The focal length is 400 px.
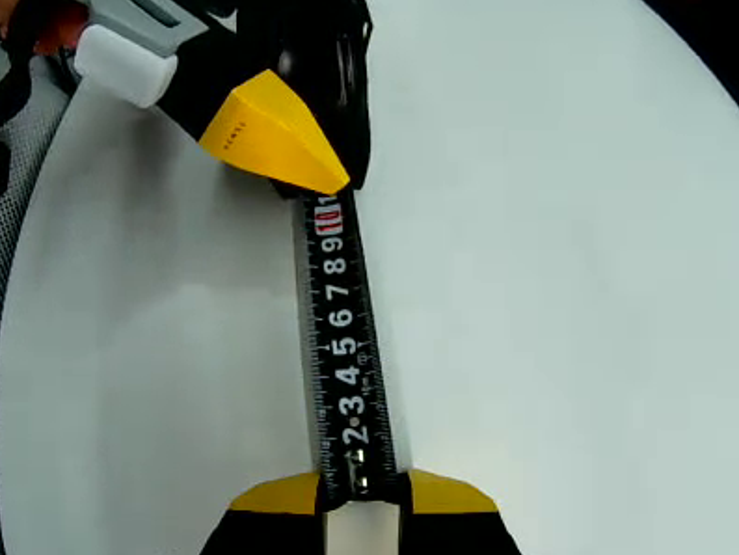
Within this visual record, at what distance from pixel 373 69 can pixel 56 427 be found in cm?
25.1

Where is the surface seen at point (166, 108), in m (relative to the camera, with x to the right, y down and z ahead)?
(-0.066, -0.055, 0.109)

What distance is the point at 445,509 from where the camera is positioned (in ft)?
0.268

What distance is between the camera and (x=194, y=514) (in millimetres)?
120

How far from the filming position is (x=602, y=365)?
0.467 feet

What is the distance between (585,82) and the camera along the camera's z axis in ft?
0.679

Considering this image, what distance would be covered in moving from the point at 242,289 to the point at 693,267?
0.226 metres

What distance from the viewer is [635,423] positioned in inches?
5.21

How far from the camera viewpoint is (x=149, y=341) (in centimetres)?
14.7

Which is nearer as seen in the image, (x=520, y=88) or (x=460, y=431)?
(x=460, y=431)

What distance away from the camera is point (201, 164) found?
18.2cm

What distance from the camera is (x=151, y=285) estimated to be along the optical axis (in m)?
0.156

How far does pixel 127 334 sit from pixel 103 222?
0.066 metres

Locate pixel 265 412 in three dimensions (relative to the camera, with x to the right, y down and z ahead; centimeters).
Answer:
(-3.9, 5.0, 13.7)

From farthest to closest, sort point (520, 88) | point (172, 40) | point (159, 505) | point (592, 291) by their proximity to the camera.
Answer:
point (520, 88), point (592, 291), point (159, 505), point (172, 40)

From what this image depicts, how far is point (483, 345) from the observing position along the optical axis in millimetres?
147

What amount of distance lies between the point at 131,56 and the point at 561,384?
19.0 cm

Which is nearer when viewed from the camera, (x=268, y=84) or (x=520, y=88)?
(x=268, y=84)

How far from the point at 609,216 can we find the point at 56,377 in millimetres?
278

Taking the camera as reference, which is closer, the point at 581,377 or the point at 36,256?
the point at 581,377

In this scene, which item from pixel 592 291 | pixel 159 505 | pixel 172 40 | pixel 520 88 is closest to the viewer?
pixel 172 40

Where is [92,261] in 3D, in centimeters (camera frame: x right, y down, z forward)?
(-13.7, -0.8, 16.1)
